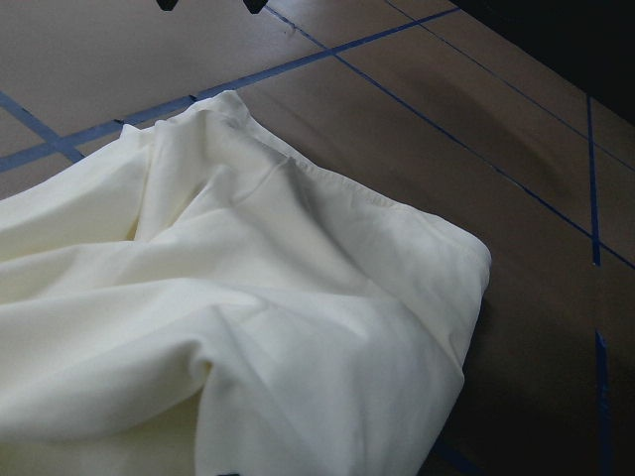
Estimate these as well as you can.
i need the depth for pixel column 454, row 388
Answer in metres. It's 0.247 metres away.
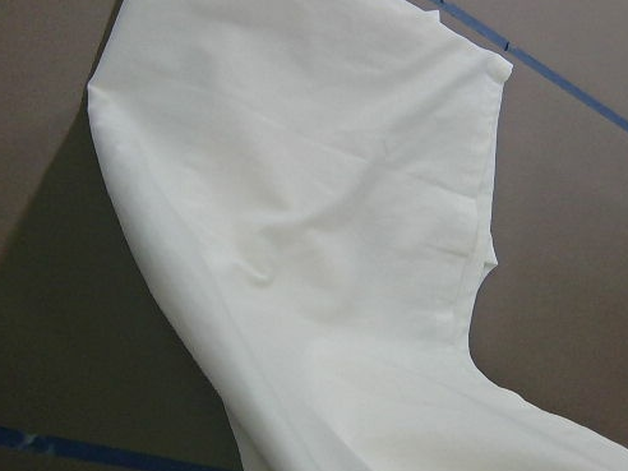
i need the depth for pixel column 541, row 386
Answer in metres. It's 0.525 metres away.
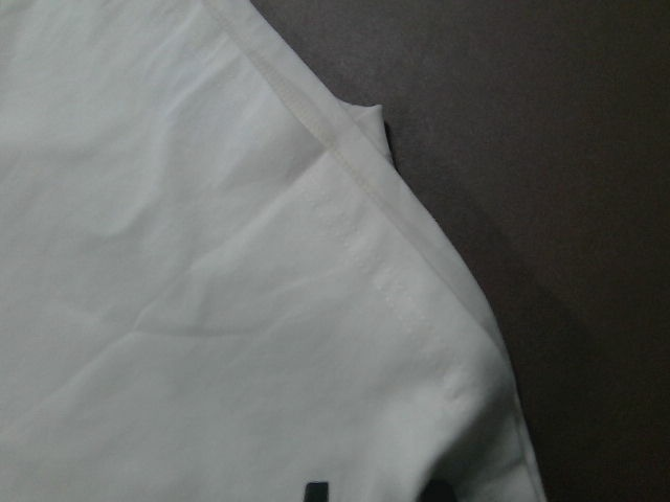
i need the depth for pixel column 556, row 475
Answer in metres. It's 0.150 metres away.
